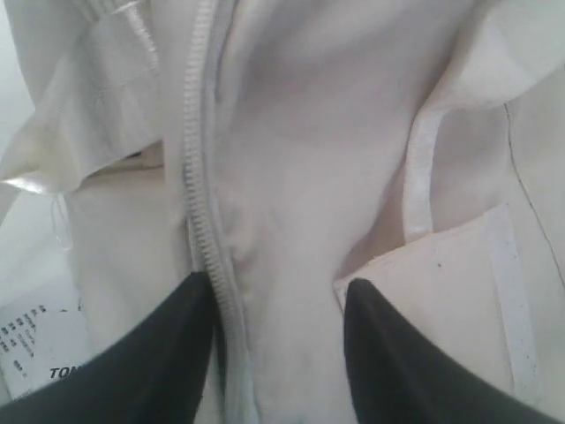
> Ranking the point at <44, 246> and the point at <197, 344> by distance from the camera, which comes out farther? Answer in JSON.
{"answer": "point at <44, 246>"}
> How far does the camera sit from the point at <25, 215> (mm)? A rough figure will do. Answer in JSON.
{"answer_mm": 253}
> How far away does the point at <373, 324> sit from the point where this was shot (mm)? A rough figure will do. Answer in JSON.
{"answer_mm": 92}
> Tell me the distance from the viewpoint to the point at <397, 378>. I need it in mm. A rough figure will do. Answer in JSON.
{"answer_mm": 75}
